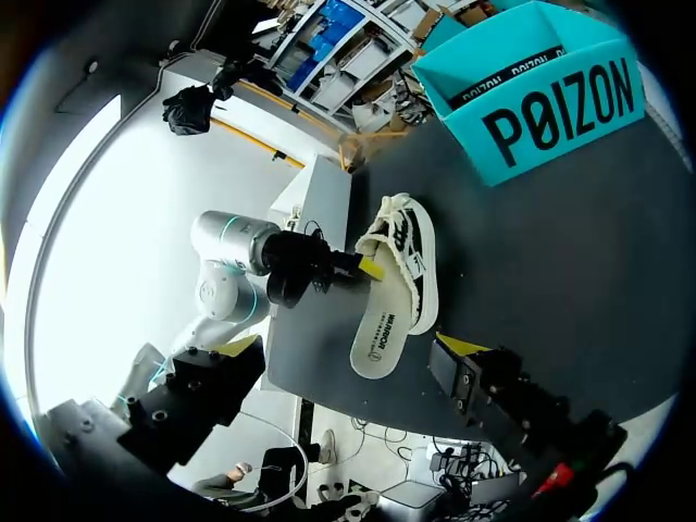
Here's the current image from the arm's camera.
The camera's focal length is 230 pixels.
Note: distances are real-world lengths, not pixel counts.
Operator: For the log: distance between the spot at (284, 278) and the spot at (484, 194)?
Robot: 34.0 cm
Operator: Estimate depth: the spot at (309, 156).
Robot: 233.5 cm
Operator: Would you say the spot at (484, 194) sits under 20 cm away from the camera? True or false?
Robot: False
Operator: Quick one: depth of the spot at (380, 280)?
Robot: 31.9 cm
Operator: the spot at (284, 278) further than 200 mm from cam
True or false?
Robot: True
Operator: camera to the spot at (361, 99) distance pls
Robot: 214.6 cm
